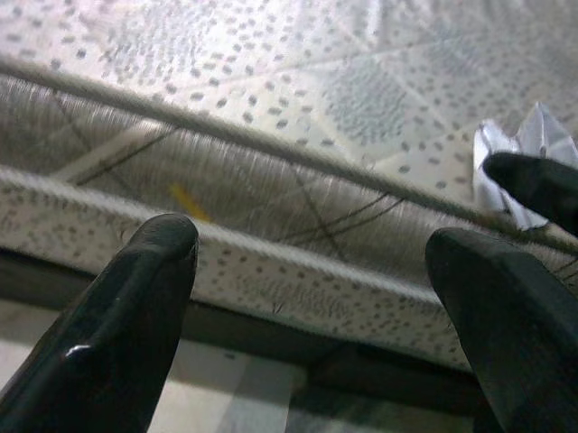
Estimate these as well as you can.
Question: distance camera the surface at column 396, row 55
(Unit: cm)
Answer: 32.4

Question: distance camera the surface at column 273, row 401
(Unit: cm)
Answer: 53.6

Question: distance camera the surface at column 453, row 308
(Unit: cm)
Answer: 9.0

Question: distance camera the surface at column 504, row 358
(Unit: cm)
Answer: 6.9

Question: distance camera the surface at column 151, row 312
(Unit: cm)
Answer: 6.7

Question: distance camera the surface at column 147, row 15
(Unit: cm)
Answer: 27.3

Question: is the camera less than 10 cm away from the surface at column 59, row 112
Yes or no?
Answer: No.

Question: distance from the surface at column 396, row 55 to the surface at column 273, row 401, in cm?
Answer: 47.8

